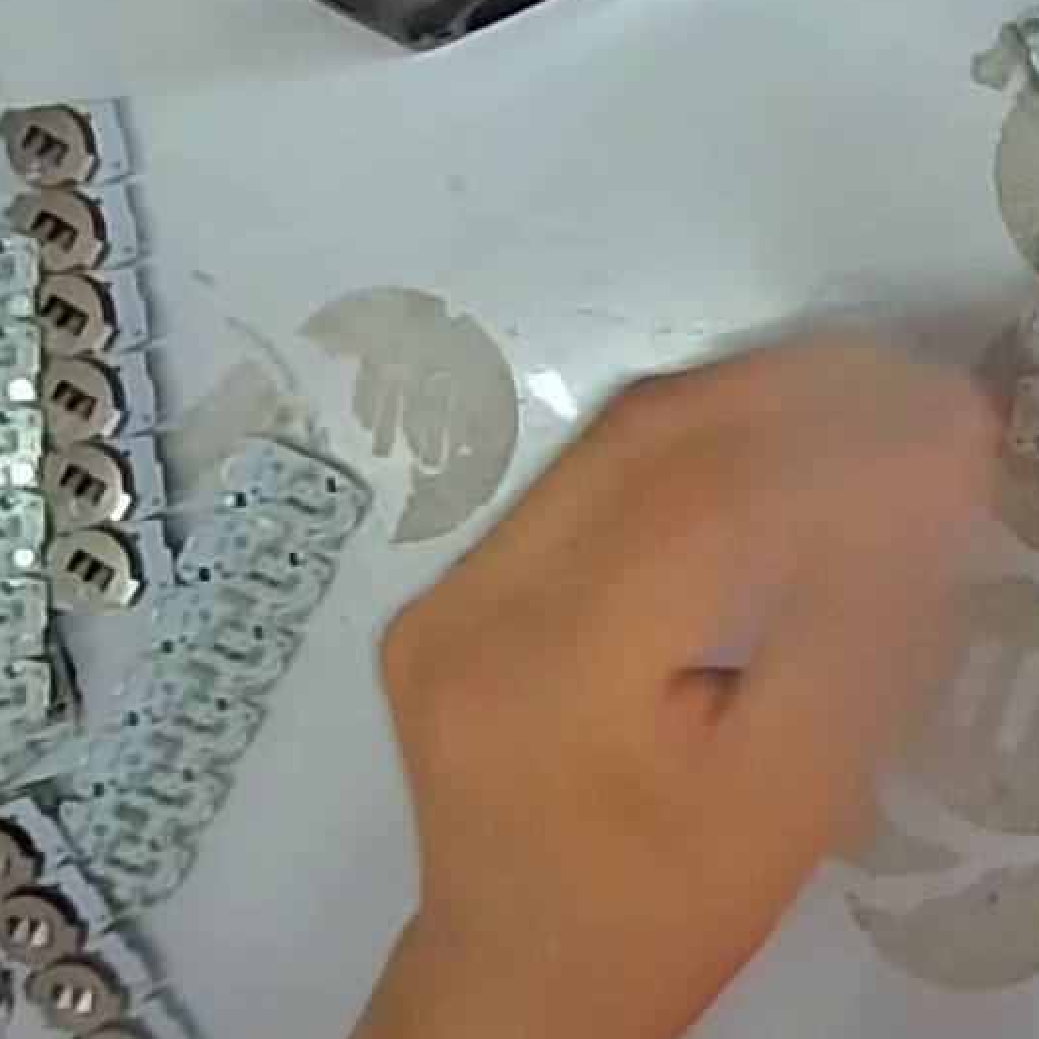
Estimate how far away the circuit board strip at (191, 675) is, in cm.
29.6
